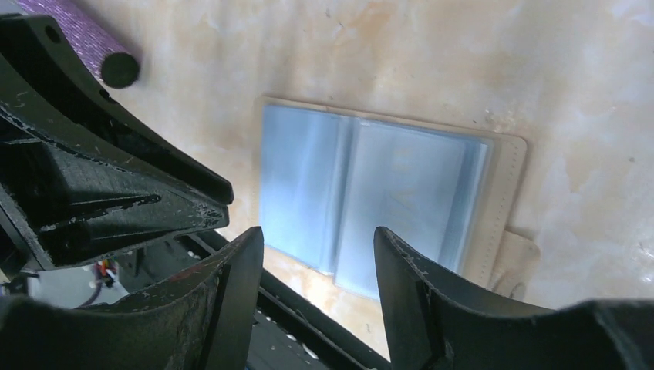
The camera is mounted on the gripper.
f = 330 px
Relative to the camera, the surface at (439, 268) sits at a depth of 96 millimeters.
Seen from the camera, of the surface at (404, 68) and the surface at (236, 96) the further one is the surface at (236, 96).
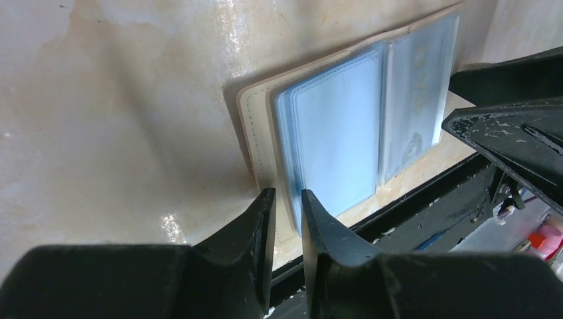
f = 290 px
Relative to the camera, the surface at (222, 245) sits at a depth of 76 millimeters.
Seen from the camera, of the surface at (29, 284) and the surface at (415, 14) the further one is the surface at (415, 14).
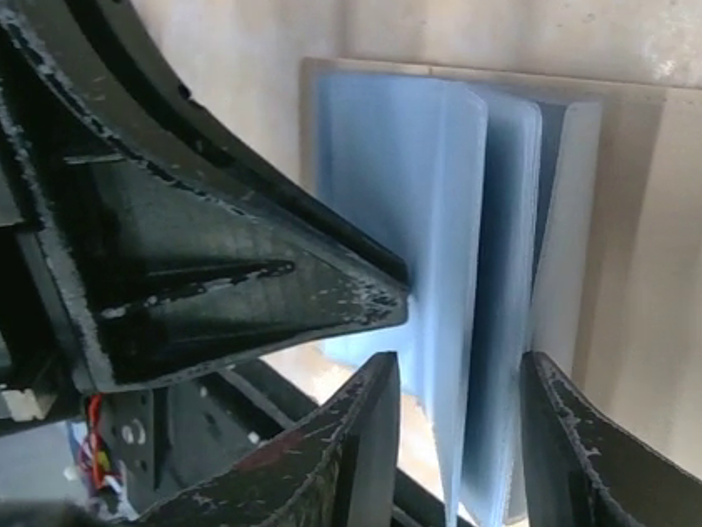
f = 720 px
Relative to the camera, the surface at (182, 396) sits at a depth of 376 millimeters.
Seen from the camera, of the surface at (494, 180) and the surface at (320, 75) the further one is the surface at (320, 75).
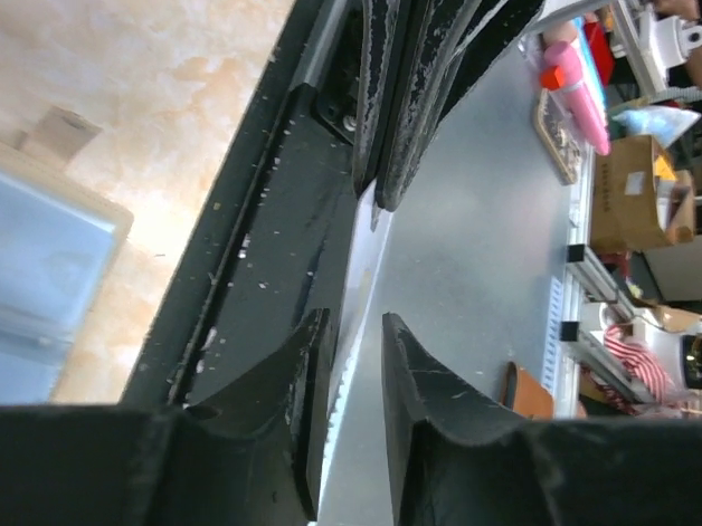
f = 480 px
Relative to the camera, the surface at (376, 345) sits at a depth of 402 millimeters.
Seen from the camera, of the surface at (601, 17) and the surface at (254, 319) the further one is the surface at (601, 17).
